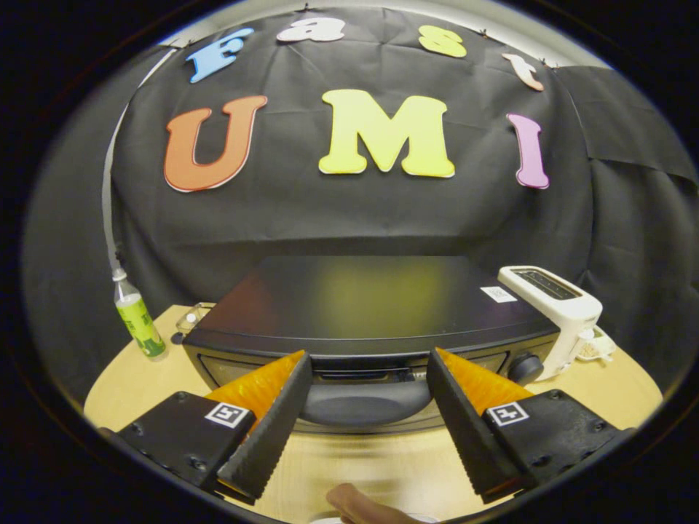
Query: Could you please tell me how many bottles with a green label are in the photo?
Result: There is one bottle with a green label.
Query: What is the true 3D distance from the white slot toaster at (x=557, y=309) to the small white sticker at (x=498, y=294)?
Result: Approximately 11.7 centimeters
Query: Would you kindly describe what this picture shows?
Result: A fisheye view shows a two-fingered gripper in front of a black oven-like appliance on a light wooden table, with a bottle, a white appliance and colourful letters on a dark curtain behind.
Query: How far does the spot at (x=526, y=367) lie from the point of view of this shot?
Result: Approximately 13.8 centimeters
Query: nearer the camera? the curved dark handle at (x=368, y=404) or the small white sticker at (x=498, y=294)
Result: The curved dark handle
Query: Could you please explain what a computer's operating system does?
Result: It manages the computer's hardware and lets other programs run on it.
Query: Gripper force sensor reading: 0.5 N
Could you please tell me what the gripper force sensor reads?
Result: It reads 0.5 N.
